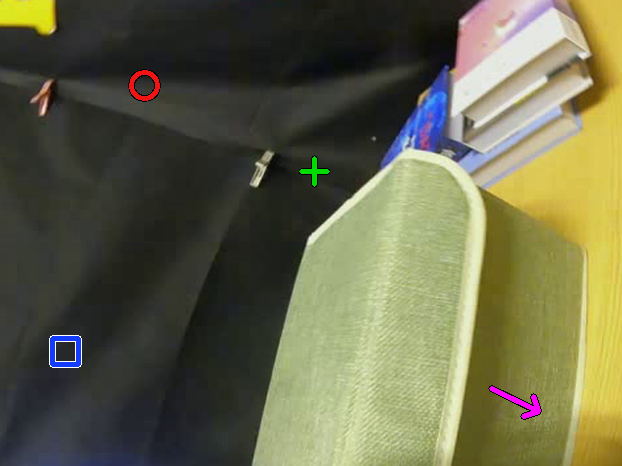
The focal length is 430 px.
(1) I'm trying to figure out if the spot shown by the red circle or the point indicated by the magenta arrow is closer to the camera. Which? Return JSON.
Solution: {"result": "point indicated by the magenta arrow"}
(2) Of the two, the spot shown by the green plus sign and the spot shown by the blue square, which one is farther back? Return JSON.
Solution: {"result": "spot shown by the green plus sign"}
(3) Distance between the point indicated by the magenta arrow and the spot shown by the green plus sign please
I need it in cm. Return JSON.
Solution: {"result_cm": 102.8}
